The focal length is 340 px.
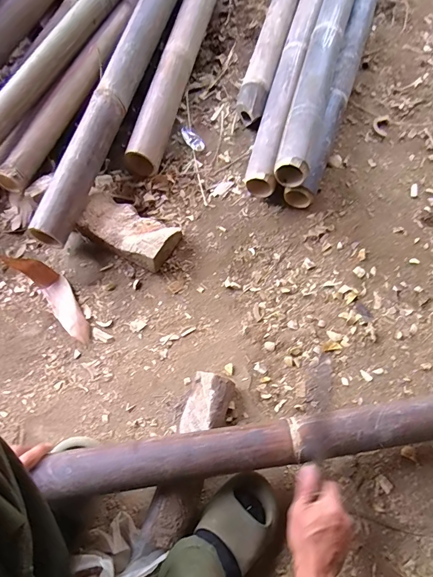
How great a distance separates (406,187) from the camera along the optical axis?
779mm

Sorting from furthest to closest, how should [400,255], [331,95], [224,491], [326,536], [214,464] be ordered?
[331,95], [400,255], [224,491], [214,464], [326,536]

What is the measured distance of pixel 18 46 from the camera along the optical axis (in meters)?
0.863

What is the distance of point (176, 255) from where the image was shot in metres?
0.721

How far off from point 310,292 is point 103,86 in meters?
0.572

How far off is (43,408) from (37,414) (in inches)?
0.56

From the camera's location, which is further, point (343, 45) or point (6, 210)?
point (343, 45)

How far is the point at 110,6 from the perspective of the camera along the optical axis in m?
0.864

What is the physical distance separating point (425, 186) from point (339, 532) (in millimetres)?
727

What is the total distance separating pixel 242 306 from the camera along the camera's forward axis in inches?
26.77

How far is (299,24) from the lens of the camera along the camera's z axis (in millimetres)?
871

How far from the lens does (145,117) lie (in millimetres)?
748

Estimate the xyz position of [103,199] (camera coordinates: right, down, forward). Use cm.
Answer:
(-22.6, -17.4, 73.0)

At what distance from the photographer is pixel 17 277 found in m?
0.703

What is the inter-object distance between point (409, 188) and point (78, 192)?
691mm

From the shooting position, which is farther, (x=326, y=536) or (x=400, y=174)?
(x=400, y=174)

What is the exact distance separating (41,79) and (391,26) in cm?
88.9

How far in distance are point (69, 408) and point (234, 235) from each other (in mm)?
461

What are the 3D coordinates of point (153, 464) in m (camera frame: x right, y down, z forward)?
(-0.089, 0.249, 0.460)

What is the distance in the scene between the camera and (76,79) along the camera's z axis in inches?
31.64

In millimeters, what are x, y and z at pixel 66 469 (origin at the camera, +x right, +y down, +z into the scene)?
(-209, 252, 455)

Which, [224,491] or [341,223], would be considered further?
[341,223]

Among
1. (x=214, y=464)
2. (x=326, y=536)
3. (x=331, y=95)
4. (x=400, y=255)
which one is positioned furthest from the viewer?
(x=331, y=95)
